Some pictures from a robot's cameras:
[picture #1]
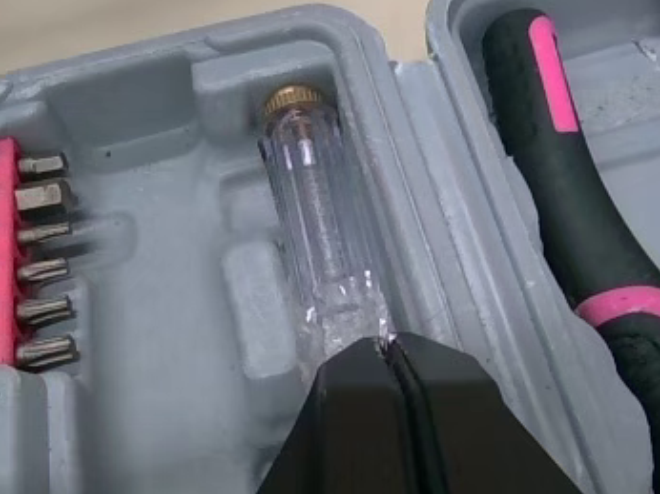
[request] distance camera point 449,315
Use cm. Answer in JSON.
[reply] {"value_cm": 10.8}
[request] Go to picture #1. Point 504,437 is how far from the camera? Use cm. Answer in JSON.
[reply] {"value_cm": 7.5}
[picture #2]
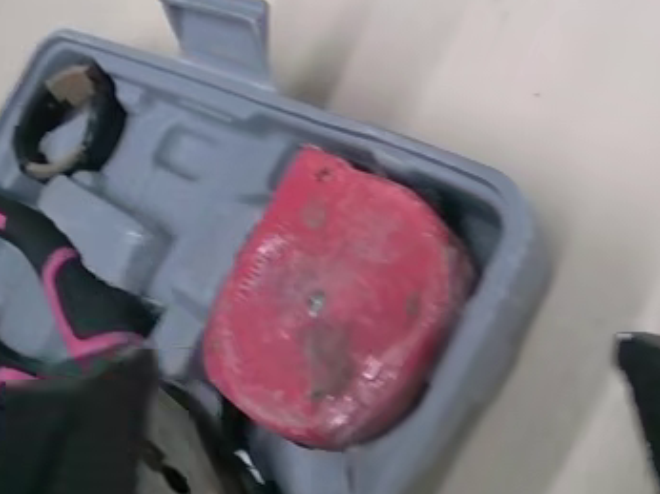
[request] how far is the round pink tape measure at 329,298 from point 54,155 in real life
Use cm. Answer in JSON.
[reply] {"value_cm": 13.9}
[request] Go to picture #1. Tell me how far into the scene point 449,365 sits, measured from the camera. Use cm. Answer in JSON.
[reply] {"value_cm": 9.0}
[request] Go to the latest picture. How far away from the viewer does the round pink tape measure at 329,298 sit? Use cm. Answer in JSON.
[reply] {"value_cm": 15.3}
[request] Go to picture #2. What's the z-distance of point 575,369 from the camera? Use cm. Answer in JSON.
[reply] {"value_cm": 14.2}
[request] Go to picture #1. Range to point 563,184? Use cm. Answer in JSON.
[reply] {"value_cm": 11.9}
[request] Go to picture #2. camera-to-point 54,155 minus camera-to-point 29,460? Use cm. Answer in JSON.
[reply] {"value_cm": 18.3}
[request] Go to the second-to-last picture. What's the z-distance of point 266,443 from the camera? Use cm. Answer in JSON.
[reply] {"value_cm": 11.1}
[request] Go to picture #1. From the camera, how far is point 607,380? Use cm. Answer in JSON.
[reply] {"value_cm": 10.3}
